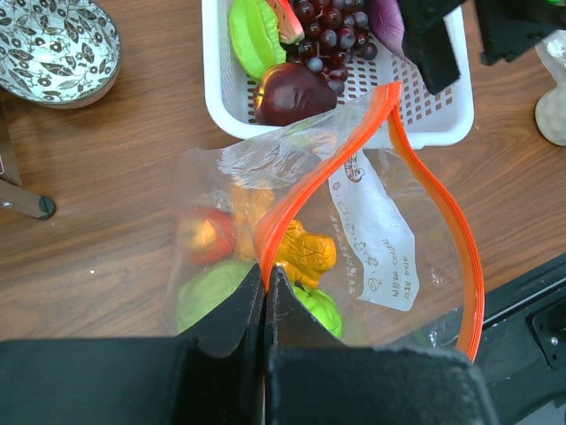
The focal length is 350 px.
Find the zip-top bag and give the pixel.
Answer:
(221, 168)

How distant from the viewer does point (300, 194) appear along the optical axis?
133mm

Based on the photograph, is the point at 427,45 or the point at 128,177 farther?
the point at 128,177

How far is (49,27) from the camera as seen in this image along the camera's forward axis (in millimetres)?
348

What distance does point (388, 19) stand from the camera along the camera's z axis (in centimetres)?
39.0

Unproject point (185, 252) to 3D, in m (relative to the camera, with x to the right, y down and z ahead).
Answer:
(-0.101, 0.036, 0.336)

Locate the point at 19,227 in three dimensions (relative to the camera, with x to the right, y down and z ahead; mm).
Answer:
(-265, 11, 336)

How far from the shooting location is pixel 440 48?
0.229 m

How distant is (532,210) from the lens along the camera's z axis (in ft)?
1.555

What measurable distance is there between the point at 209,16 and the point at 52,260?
0.277 metres

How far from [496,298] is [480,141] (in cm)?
21.2

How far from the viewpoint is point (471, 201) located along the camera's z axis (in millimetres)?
454

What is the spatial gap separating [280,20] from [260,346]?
0.378 meters

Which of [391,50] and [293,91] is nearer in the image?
[293,91]

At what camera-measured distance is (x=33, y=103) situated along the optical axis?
0.357m

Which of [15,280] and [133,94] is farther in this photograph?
[133,94]

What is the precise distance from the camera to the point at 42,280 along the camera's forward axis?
1.093ft

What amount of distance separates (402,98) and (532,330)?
0.338 m
